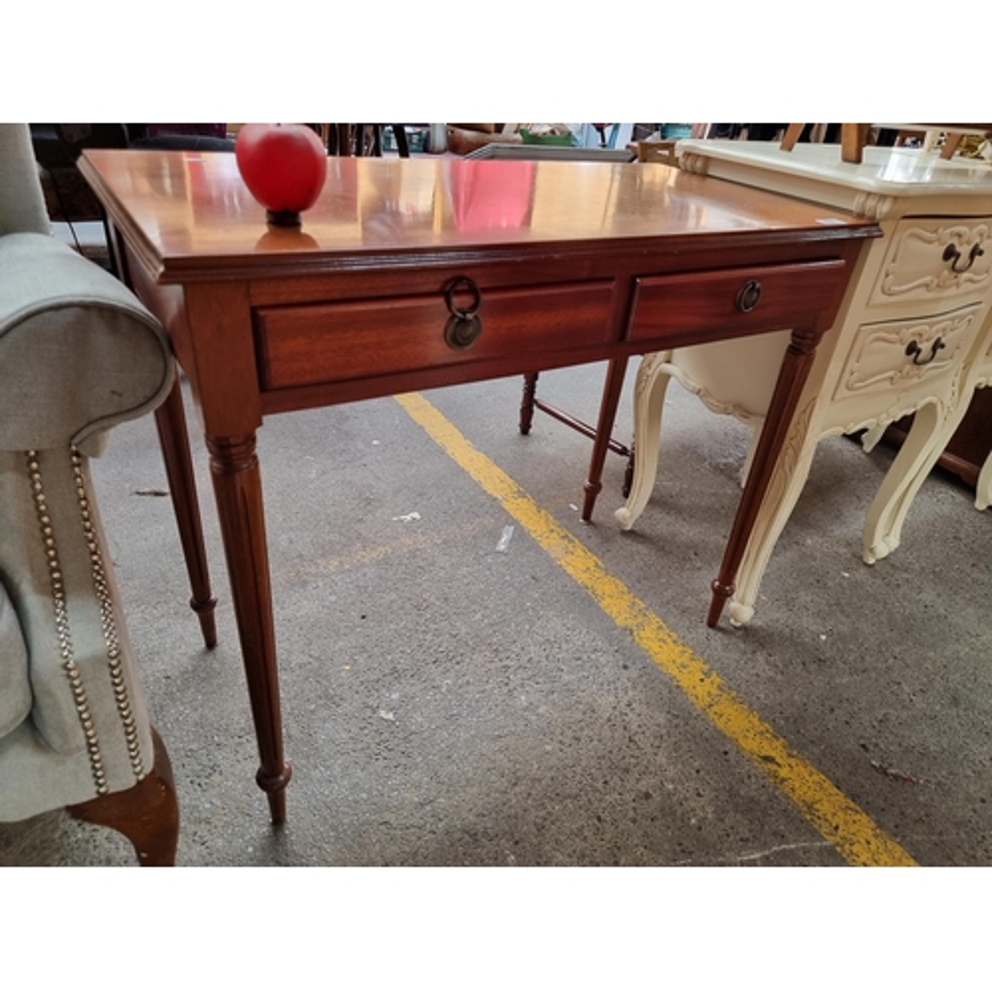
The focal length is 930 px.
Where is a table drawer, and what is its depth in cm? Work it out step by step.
Location: (423, 332)
Opposite edges: (260, 352), (610, 312)
Span in pixels = sqrt((610 - 260)^2 + (352 - 312)^2) = 352 px
Actual span ≈ 40.2 cm
Depth = focal length * actual span / span in pixels = 930 * 40.2 / 352 = 106.2 cm
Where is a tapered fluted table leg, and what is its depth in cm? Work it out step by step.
Location: (250, 600)
Opposite edges: (231, 437), (282, 822)
Span in pixels = sqrt((282 - 231)^2 + (822 - 437)^2) = 388 px
Actual span ≈ 47.0 cm
Depth = focal length * actual span / span in pixels = 930 * 47.0 / 388 = 112.7 cm
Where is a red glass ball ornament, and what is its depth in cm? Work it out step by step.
Location: (282, 167)
Opposite edges: (262, 125), (298, 223)
Span in pixels = sqrt((298 - 262)^2 + (223 - 125)^2) = 104 px
Actual span ≈ 11.0 cm
Depth = focal length * actual span / span in pixels = 930 * 11.0 / 104 = 98.4 cm
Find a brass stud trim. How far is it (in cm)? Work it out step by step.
Location: (64, 621)
Opposite edges: (28, 451), (100, 792)
Span in pixels = sqrt((100 - 28)^2 + (792 - 451)^2) = 349 px
Actual span ≈ 37.2 cm
Depth = focal length * actual span / span in pixels = 930 * 37.2 / 349 = 99.1 cm
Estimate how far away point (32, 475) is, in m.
0.935
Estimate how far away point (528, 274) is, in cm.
111.0
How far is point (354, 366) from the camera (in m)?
1.056
